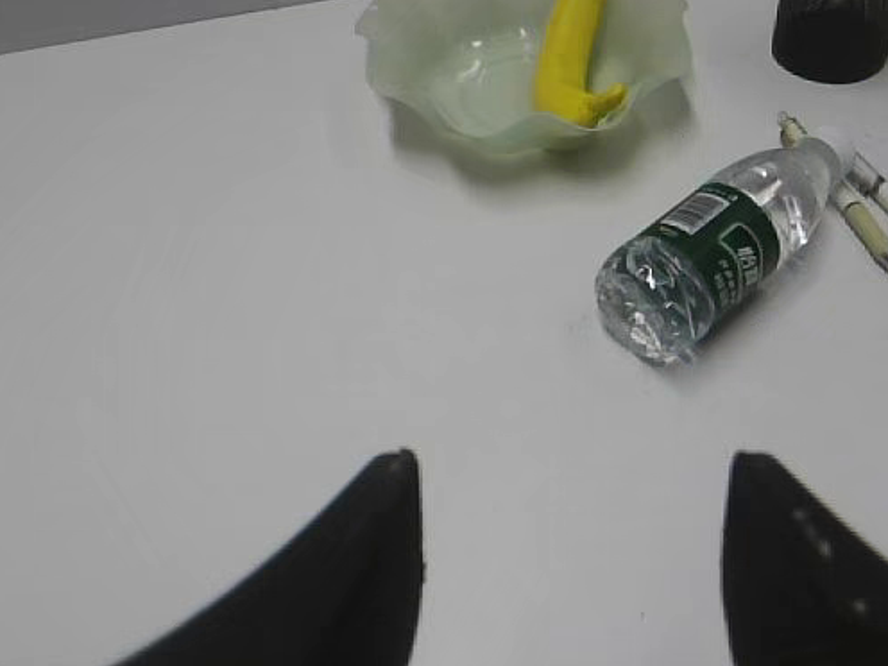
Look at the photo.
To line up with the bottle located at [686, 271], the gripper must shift right.
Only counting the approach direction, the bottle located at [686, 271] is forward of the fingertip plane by 282mm.
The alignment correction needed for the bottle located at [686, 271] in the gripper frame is 59mm right and 67mm down.
